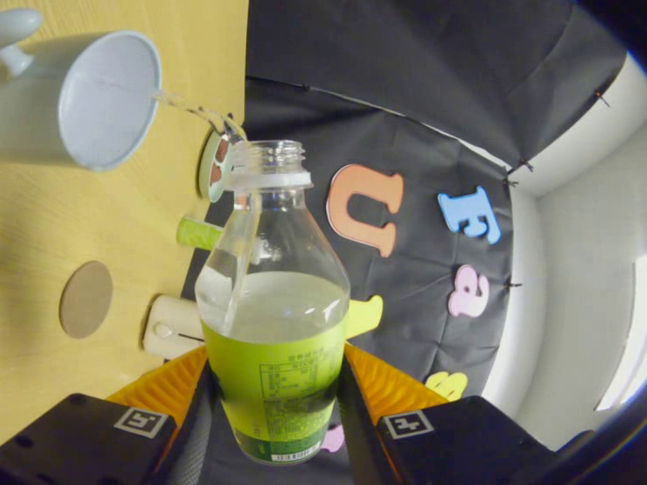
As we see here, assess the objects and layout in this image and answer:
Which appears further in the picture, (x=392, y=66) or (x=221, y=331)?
(x=392, y=66)

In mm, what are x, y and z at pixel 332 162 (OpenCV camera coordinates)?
(34, -292, 860)

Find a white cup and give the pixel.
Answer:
(65, 102)

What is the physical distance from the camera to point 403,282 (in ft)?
2.98

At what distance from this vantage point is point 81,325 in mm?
238

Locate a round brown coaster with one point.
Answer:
(86,299)

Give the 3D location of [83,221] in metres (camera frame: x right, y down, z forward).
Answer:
(-0.264, -0.025, 0.225)

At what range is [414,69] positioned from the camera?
75.2 centimetres

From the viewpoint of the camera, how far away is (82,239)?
230 millimetres

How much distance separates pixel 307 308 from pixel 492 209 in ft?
4.43

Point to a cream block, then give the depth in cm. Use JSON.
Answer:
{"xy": [170, 328], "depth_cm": 39.8}

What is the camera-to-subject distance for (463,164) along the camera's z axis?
3.608 ft

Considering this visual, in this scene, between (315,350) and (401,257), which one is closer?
(315,350)

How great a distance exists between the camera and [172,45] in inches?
9.89

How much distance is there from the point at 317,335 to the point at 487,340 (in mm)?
1335

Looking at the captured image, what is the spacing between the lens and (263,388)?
9.2 centimetres

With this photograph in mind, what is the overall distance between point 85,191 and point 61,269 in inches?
4.06

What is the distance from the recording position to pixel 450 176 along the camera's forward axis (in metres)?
1.05

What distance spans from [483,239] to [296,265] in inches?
48.67

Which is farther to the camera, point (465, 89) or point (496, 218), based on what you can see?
point (496, 218)
